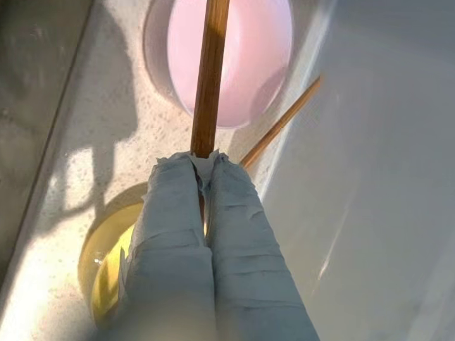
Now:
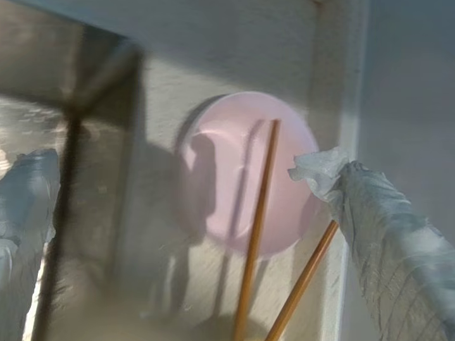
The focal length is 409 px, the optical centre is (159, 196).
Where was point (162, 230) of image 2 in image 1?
[117, 89]
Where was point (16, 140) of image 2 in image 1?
out of view
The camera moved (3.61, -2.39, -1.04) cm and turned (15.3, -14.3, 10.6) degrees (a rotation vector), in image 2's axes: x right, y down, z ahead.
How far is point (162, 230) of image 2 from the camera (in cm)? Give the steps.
Same point in image 1: (117, 89)
Lens distortion: small
Corrected for the turn = (117, 89) rotated by (-15.3, 14.3, -10.6) degrees = (211, 200)
Disparity in x = 211 − 162 = 49 px
Pixels from centre = 211 − 159 = 52 px
Depth = (focal length × move right − pixels from centre × move ahead) / disparity = (409 × 3.61 − 52 × (-1.04)) / 49 = (1476.49 − (-54.08)) / 49 = 1530.57 / 49 = 31.2 cm
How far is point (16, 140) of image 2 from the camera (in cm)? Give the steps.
Same point in image 1: out of view, so can't triangulate
Depth ≈ 49.0 cm
